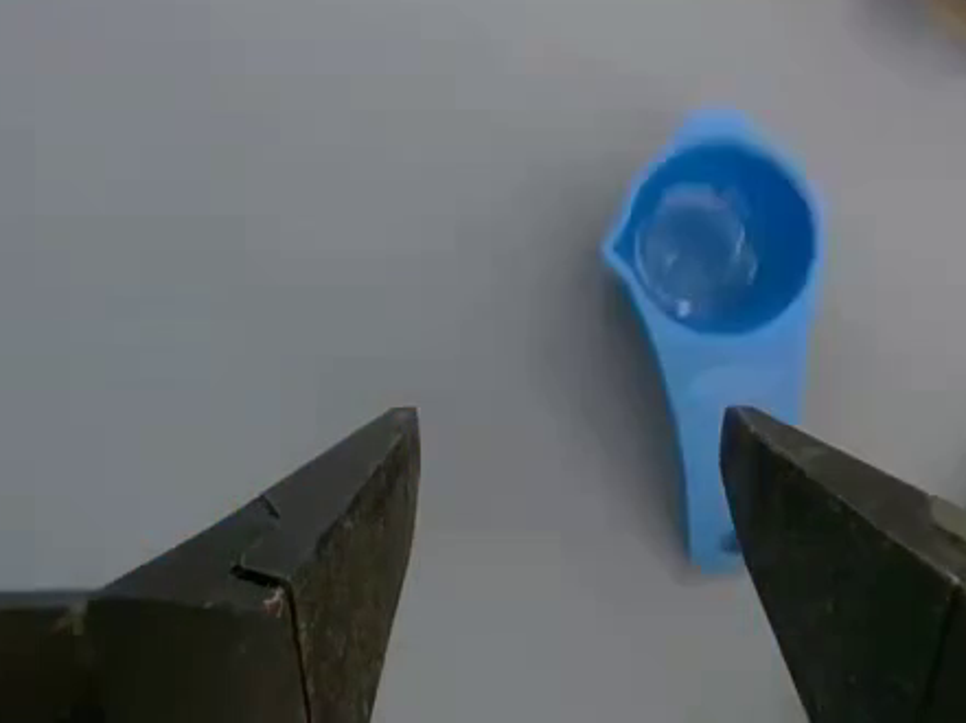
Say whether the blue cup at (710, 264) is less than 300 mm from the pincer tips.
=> yes
